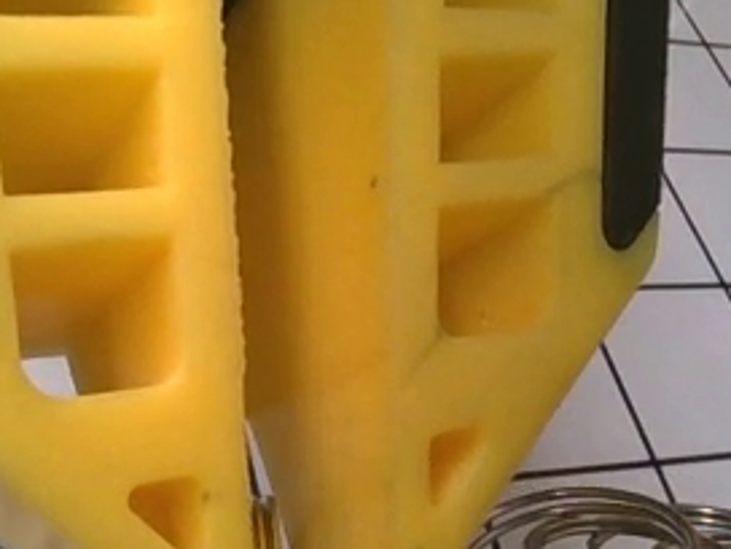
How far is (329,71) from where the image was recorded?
0.280ft

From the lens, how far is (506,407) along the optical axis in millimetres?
85

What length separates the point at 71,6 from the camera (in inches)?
2.98

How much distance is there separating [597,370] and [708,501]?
3.08 inches

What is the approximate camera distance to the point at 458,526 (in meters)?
0.085

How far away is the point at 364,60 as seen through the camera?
81 mm

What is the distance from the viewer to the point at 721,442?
53.4 cm

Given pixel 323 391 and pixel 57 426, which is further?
pixel 323 391

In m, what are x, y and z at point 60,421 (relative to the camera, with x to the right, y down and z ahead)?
(-0.020, 0.009, 0.067)

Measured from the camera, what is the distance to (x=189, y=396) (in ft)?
0.234

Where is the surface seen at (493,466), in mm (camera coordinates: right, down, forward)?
(10, 15, 85)

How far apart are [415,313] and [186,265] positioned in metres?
0.019

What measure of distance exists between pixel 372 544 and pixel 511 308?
23 millimetres

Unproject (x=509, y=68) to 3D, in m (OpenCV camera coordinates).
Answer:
(0.011, -0.016, 0.085)

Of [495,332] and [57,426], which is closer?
[57,426]

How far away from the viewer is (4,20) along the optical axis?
6.4 centimetres

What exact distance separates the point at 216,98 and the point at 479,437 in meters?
0.034

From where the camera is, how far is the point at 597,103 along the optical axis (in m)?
0.087
